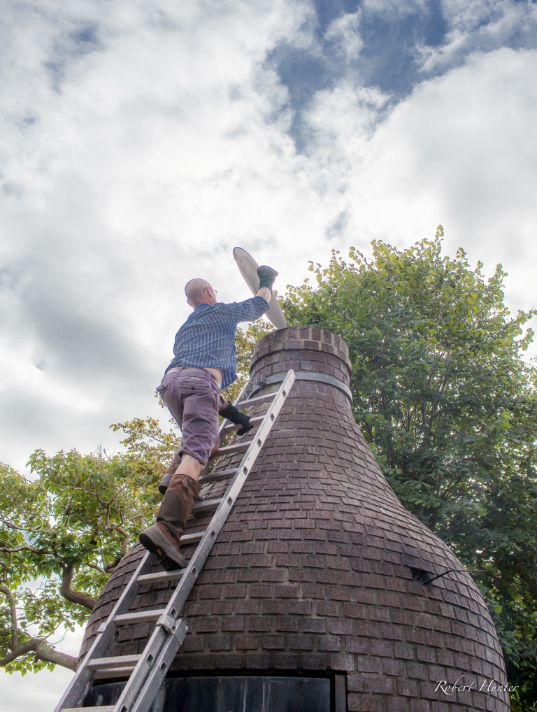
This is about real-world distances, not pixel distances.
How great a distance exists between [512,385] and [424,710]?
10.1m

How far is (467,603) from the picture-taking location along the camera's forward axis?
13.9 feet

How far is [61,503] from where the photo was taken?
11508mm

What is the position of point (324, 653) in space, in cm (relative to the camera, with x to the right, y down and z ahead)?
(33, 178, 348)

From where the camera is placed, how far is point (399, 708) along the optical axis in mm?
3412

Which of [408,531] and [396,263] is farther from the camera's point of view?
[396,263]

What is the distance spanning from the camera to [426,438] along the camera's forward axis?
11.9m

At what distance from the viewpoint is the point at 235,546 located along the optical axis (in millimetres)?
4000

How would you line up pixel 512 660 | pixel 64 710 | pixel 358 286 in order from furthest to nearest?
pixel 358 286 → pixel 512 660 → pixel 64 710

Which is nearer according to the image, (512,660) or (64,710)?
(64,710)

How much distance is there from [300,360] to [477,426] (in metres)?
8.09

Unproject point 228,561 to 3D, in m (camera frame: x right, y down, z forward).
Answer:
(-0.27, 1.38, 3.91)

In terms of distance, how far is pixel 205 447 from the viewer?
417cm

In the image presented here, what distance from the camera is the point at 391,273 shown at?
14.7 meters

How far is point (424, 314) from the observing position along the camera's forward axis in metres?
13.8

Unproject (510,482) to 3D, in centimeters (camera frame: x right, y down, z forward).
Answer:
(459, 240, 1107)

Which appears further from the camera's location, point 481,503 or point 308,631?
point 481,503

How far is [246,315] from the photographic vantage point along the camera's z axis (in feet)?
16.7

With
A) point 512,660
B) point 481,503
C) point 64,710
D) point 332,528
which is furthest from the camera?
point 481,503

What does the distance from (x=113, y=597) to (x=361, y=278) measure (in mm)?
11222

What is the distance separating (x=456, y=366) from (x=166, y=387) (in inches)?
384

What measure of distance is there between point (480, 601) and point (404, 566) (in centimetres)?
94

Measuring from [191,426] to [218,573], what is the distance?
102 cm
